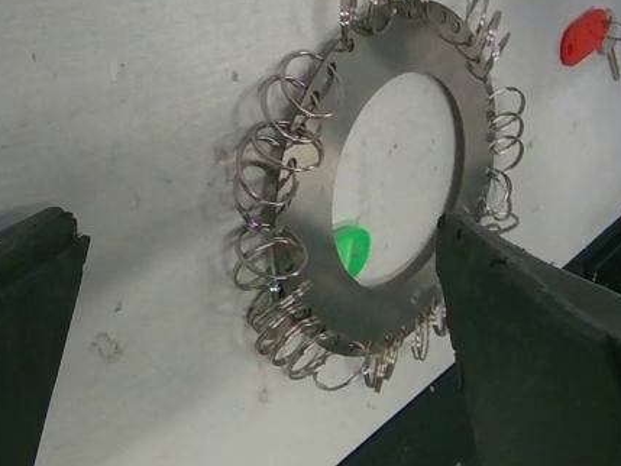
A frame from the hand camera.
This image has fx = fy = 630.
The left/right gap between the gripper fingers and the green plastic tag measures 3.2cm right.
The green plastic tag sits 23.8cm from the camera.
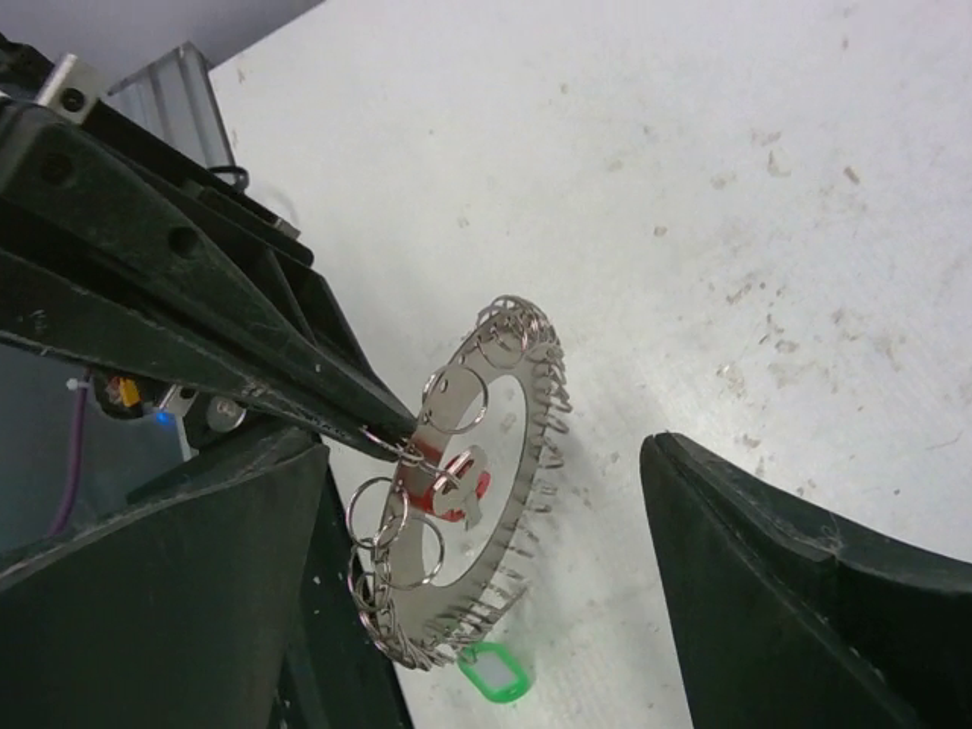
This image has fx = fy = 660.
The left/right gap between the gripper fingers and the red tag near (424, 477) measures 1.8cm left.
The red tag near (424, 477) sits 20.4cm from the camera.
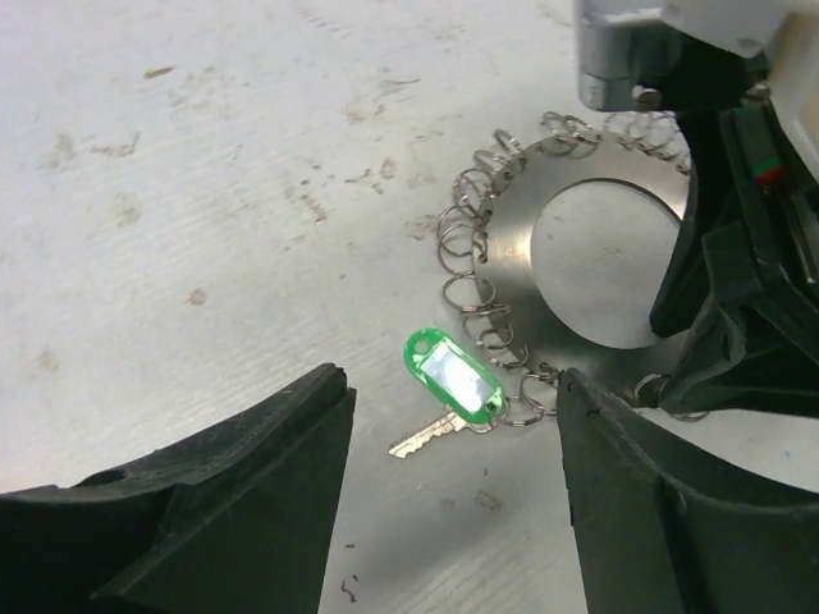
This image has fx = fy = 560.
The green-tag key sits 23.6cm from the camera.
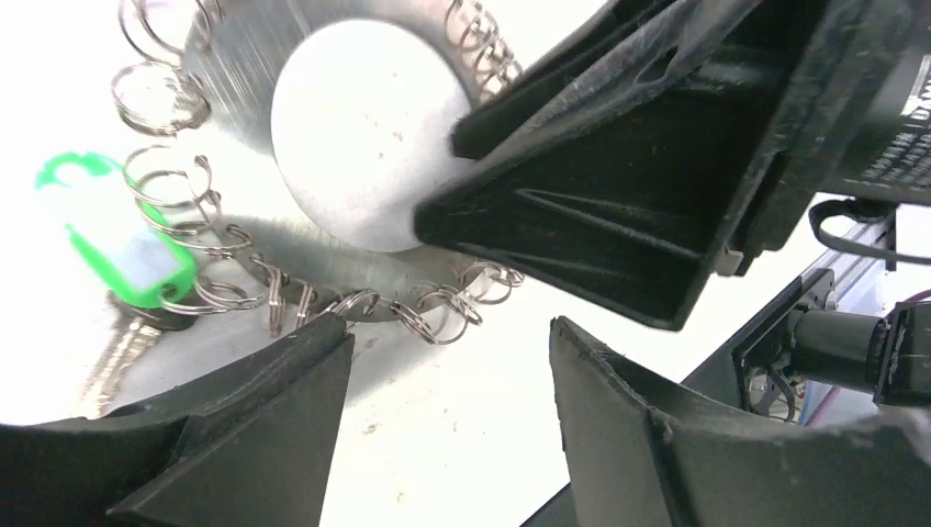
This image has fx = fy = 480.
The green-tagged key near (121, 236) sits 13.5cm from the camera.
